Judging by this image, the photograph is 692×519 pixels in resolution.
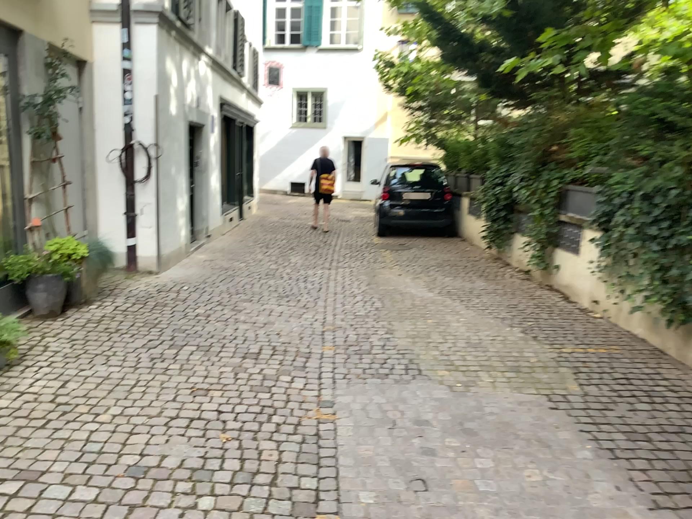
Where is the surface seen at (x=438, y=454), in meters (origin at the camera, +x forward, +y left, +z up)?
(2.89, -0.49, -0.98)

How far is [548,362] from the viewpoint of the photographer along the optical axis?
434 centimetres

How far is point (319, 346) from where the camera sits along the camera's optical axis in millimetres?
4547

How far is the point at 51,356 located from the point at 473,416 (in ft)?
9.23

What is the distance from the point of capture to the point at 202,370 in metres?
3.88

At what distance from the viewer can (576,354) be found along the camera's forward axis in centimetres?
455

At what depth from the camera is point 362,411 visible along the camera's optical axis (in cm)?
339

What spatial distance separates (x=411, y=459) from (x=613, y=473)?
3.17ft

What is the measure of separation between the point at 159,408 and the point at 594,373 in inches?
118

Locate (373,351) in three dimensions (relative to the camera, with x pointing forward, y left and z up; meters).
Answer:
(4.47, -0.25, -0.71)

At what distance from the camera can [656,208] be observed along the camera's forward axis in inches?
178

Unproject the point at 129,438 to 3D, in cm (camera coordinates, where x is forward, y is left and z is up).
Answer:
(289, 106, -90)

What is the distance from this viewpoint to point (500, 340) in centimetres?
484

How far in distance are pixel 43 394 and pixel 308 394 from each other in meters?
1.53

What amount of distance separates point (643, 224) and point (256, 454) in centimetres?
371

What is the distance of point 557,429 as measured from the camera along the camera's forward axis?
3.19 meters

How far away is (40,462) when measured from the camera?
2564 millimetres
